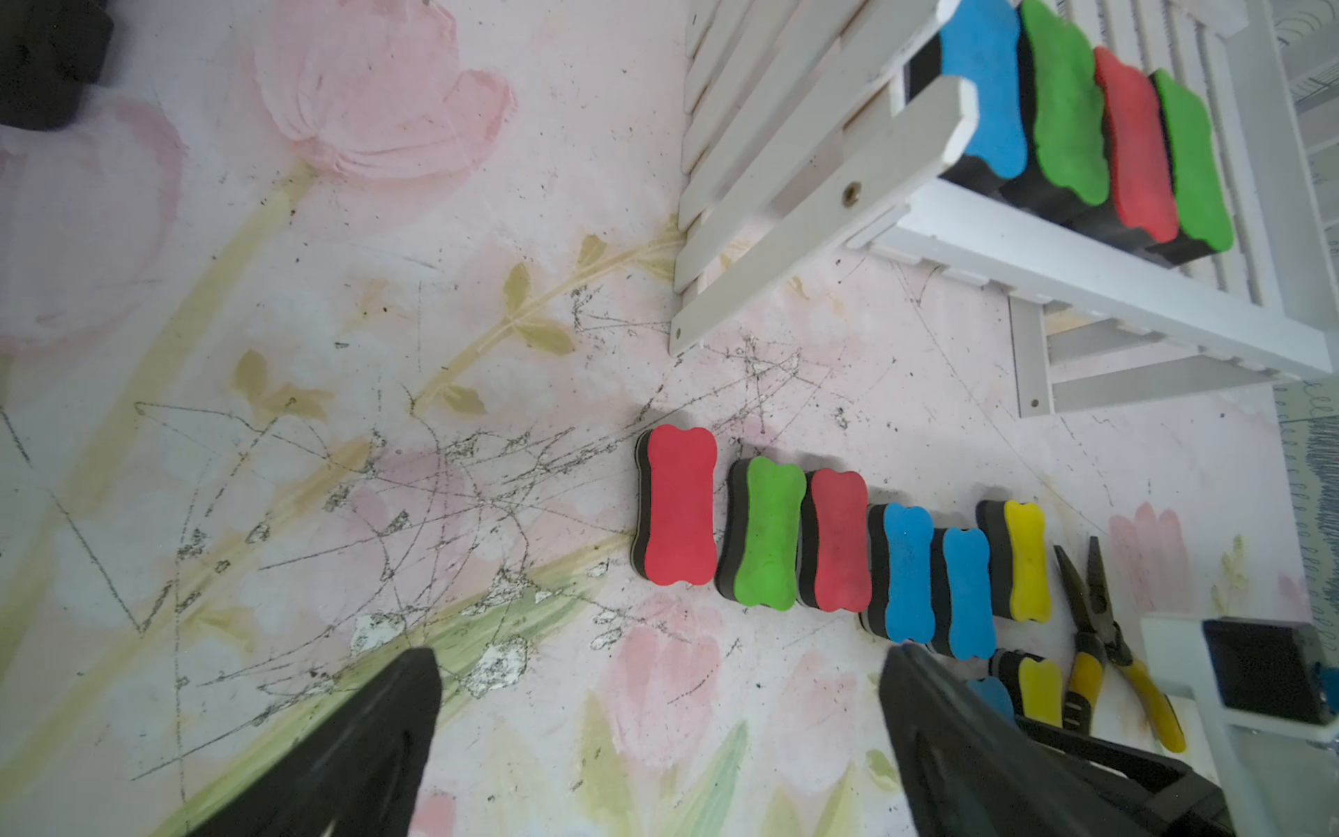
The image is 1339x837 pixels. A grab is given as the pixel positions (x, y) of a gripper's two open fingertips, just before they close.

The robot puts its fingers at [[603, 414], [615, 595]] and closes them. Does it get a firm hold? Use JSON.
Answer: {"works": false, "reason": "slips"}

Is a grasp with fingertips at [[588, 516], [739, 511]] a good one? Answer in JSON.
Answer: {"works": false, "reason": "blocked"}

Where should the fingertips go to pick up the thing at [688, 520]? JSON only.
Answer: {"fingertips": [[616, 503], [718, 504]]}

